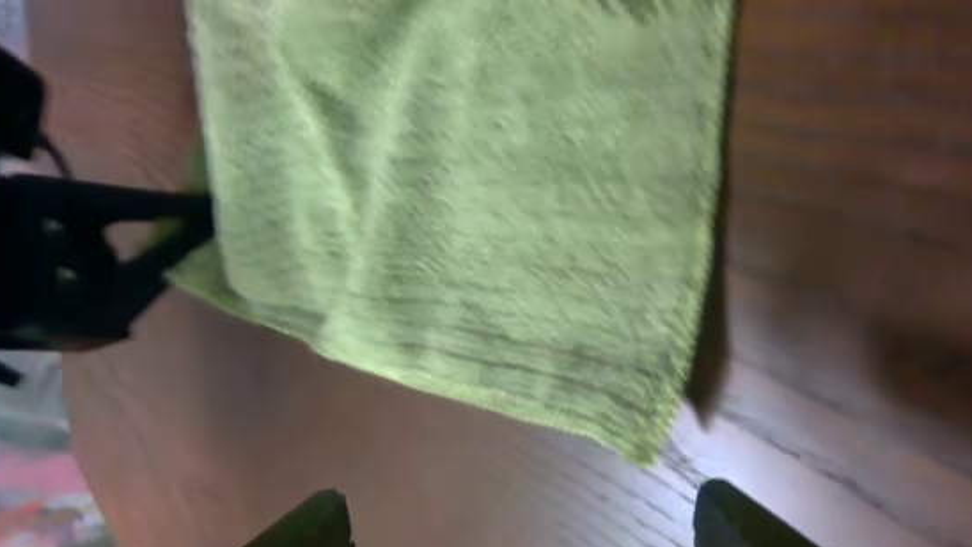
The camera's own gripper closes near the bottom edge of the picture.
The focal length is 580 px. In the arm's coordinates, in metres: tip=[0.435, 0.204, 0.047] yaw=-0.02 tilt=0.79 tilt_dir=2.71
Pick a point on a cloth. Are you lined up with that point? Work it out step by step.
Cloth: at (463, 178)
Going straight down, the gripper lands at: (653, 453)
Gap right in the image ≈ -0.072 m
Gap up in the image ≈ 0.066 m
Image right, in the arm's axes = (cos(yaw), sin(yaw)) = (cos(-0.02), sin(-0.02)) = (1.000, -0.020)
Image up, in the arm's axes = (-sin(yaw), cos(yaw)) = (0.020, 1.000)
Move = gap right × image right + gap up × image up = -0.072 × (1.000, -0.020) + 0.066 × (0.020, 1.000) = (-0.071, 0.067) m
New position = tip + move = (0.435, 0.204) + (-0.071, 0.067) = (0.364, 0.271) m
Distance to move = √((-0.071)² + 0.067²) = 0.098 m
Lined up (within 0.02 m)? 0.098 ≥ 0.02, so no
